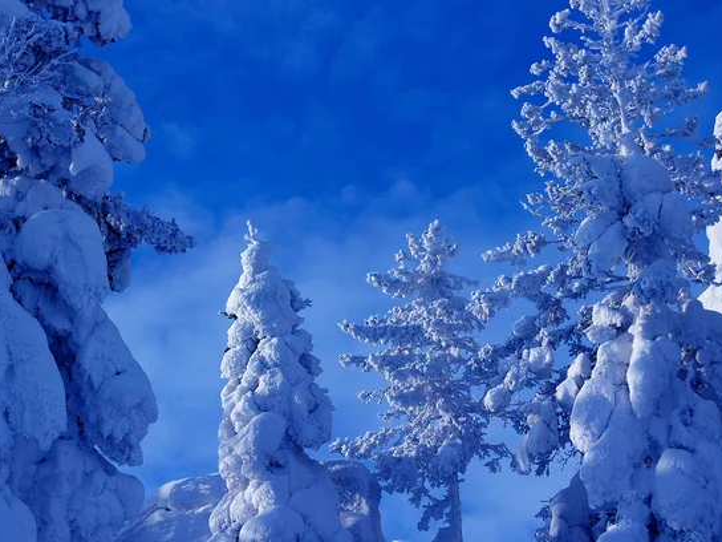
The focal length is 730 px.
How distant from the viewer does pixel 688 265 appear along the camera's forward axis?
58.1 ft

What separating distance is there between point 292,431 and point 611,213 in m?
10.4

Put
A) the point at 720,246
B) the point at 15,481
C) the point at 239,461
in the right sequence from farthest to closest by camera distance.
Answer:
1. the point at 720,246
2. the point at 239,461
3. the point at 15,481

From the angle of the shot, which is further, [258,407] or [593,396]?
[258,407]

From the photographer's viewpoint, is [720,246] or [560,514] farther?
[720,246]

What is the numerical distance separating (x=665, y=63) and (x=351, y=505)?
15745 millimetres

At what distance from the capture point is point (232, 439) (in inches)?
805

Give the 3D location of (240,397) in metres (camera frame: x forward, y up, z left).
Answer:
(21.19, -3.67, 3.47)

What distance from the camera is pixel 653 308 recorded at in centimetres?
1562

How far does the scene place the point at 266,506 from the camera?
63.3ft

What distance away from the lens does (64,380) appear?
49.3ft

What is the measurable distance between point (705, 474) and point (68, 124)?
14.2 meters

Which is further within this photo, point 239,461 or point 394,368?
point 394,368

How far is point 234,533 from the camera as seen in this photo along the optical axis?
19269 millimetres

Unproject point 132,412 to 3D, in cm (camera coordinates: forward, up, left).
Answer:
(1450, -279, 452)

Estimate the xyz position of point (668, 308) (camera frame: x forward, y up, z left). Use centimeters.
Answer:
(1576, -82, -667)

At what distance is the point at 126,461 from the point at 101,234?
5.28 metres

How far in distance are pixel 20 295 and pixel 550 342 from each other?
11577 mm

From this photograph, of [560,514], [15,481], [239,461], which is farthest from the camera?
[239,461]

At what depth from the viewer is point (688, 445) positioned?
13.9 m

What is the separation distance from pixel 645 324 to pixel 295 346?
33.5 ft

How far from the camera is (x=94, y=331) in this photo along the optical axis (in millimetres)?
15018

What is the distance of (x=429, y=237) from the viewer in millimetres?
26701
